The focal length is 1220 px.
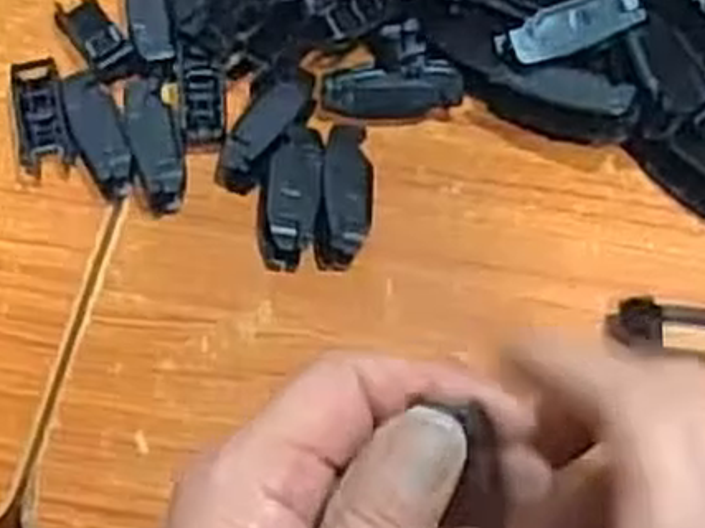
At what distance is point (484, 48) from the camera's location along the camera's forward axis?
0.43m

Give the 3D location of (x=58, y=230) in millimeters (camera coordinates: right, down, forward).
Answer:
(-102, -12, 418)

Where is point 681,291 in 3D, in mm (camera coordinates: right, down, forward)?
(107, 9, 405)

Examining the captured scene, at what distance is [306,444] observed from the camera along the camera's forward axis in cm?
28.4

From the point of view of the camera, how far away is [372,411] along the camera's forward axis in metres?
0.29

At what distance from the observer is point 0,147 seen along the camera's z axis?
0.43 meters

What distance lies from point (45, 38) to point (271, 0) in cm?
9.3

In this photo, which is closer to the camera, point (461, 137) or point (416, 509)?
point (416, 509)

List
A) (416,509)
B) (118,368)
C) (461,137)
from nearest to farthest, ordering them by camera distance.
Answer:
(416,509)
(118,368)
(461,137)

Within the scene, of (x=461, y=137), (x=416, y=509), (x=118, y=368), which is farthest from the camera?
(x=461, y=137)

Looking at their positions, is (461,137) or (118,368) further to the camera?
(461,137)

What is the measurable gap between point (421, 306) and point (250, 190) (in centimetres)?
7.3

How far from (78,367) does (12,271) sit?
0.04 meters

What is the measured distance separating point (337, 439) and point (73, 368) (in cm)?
14.0

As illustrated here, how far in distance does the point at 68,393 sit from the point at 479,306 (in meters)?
0.14

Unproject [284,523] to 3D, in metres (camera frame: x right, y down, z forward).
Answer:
(-0.015, 0.058, 0.274)

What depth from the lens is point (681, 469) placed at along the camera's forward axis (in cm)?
27.5

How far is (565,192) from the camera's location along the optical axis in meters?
0.43

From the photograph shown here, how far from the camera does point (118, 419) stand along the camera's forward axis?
0.39 meters

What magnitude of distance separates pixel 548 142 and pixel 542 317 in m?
0.07

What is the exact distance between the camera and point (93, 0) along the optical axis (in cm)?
46.1

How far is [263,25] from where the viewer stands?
1.421 feet
